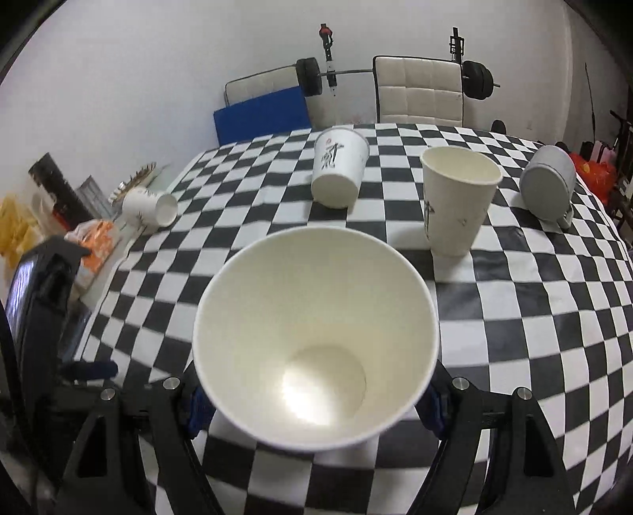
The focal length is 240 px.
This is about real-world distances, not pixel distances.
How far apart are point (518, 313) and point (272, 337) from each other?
0.196m

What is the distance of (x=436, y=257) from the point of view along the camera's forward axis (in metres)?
0.200

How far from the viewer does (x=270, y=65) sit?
145.6cm

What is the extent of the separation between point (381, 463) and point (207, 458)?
125mm

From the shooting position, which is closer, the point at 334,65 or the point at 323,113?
the point at 334,65

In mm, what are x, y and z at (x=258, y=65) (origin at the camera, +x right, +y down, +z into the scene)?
(-403, -1483, 1284)

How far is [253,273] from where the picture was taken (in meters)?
0.097

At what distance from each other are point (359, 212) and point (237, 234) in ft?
0.454

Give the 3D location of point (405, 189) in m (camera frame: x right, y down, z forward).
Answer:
(0.108, -0.094, 0.265)

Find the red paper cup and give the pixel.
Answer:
[317, 341]

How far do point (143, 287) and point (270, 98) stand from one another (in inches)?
41.25

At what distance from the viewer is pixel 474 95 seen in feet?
3.822

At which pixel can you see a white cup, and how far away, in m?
(459, 198), 0.150 m

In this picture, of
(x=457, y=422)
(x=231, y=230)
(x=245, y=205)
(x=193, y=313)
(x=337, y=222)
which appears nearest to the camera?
(x=457, y=422)

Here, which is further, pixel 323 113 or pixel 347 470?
pixel 323 113

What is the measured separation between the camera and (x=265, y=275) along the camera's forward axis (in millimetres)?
100

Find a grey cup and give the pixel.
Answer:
[548,182]

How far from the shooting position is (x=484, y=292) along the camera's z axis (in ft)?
0.555

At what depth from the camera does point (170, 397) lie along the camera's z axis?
6.4 cm

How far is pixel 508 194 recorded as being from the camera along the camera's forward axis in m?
0.234
